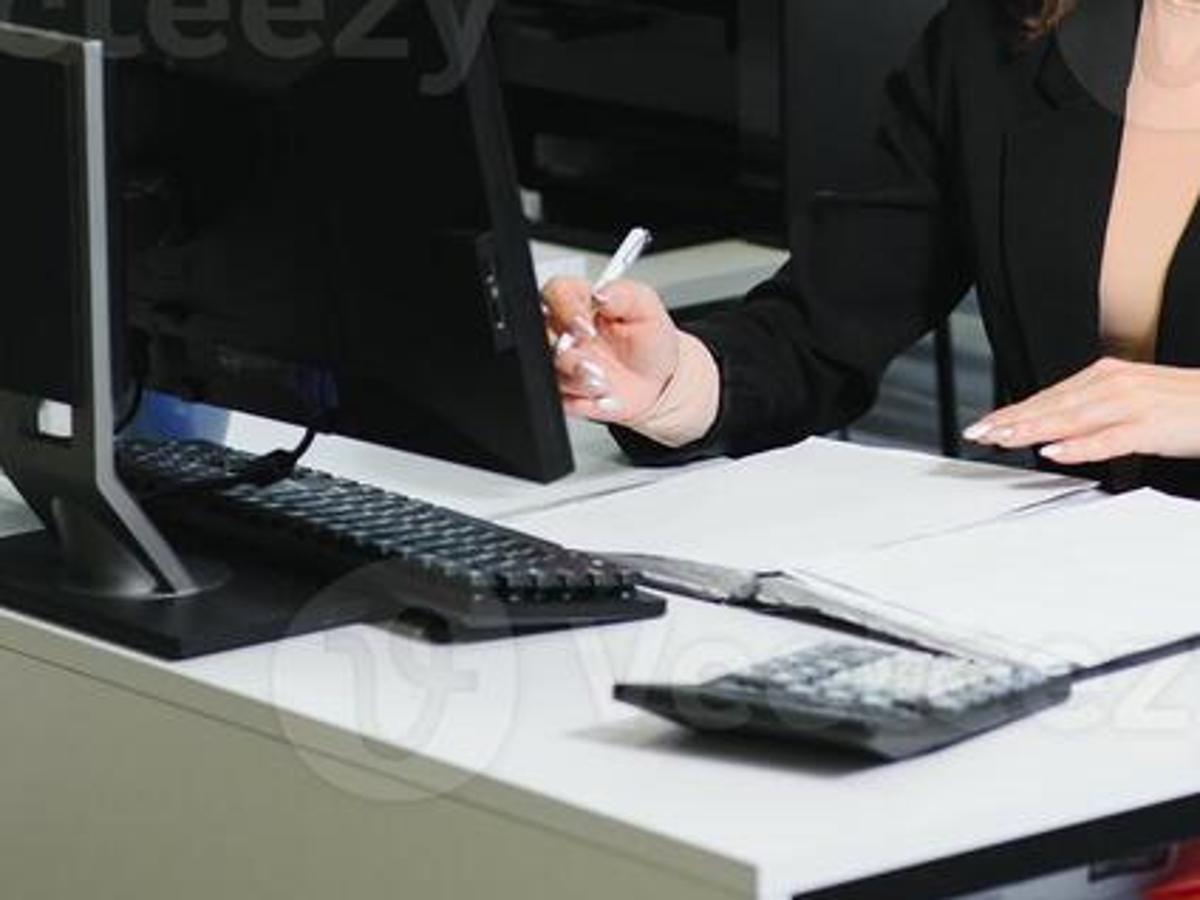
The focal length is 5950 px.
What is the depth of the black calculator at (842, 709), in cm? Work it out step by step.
Opposite edges: (614, 695), (1070, 674)
True span ≈ 23.3 cm
Span in pixels = √((1070 - 614)² + (695 - 674)²) = 456 px
Depth = focal length × true span / span in pixels = 5950 × 23.3 / 456 = 304.0 cm
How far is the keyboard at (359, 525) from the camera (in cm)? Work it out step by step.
Opposite edges: (122, 439), (654, 618)
True span ≈ 32.9 cm
Span in pixels = √((654 - 122)² + (618 - 439)²) = 561 px
Depth = focal length × true span / span in pixels = 5950 × 32.9 / 561 = 348.9 cm
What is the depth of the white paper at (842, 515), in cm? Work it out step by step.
Opposite edges: (568, 545), (1034, 470)
True span ≈ 29.5 cm
Span in pixels = √((1034 - 568)² + (545 - 470)²) = 472 px
Depth = focal length × true span / span in pixels = 5950 × 29.5 / 472 = 371.9 cm
